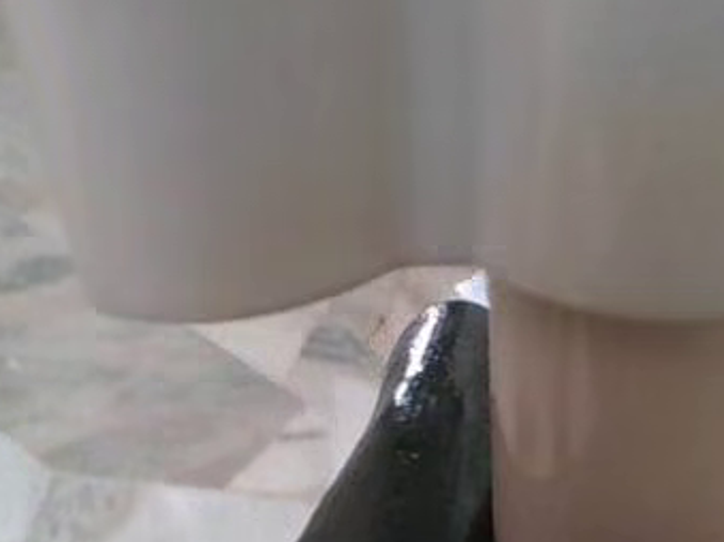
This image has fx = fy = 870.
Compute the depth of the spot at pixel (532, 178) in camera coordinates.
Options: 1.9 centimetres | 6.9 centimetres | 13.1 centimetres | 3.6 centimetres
6.9 centimetres
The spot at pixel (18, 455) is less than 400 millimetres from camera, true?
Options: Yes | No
No
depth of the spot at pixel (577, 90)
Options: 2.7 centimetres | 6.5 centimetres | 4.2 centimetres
6.5 centimetres
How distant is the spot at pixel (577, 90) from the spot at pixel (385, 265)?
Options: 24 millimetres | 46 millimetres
24 millimetres
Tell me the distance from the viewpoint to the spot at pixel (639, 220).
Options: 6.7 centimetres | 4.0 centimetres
6.7 centimetres
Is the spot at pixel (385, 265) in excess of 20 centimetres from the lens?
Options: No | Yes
No
